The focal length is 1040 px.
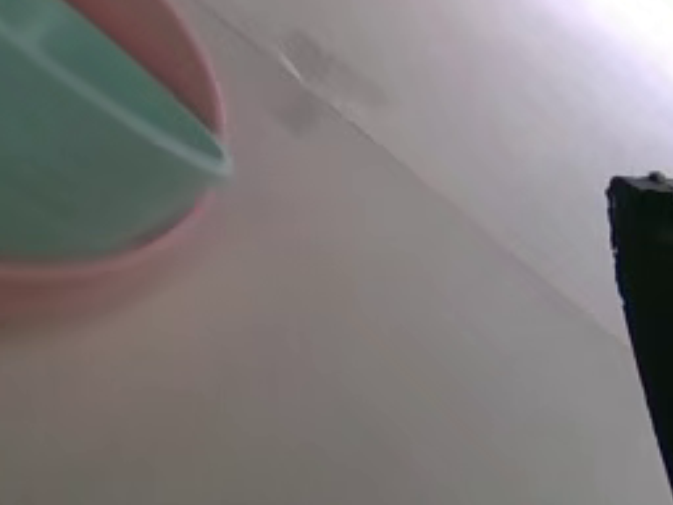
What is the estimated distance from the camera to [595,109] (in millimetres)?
459

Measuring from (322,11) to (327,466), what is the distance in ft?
0.713

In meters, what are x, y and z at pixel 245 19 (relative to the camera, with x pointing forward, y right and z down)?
(0.385, -0.034, -0.087)

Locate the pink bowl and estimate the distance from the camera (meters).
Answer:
(22, 288), 0.222 meters

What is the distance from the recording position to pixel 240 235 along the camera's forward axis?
298 millimetres

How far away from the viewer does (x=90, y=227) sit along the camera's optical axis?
218mm

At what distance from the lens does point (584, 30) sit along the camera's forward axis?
514mm

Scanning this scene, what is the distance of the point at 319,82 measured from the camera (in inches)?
14.86

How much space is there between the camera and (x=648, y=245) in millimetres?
95

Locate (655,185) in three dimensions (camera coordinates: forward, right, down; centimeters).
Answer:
(9.6, 2.7, -0.6)

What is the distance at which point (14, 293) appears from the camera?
0.731ft

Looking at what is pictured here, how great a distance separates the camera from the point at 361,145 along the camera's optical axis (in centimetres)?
36.1
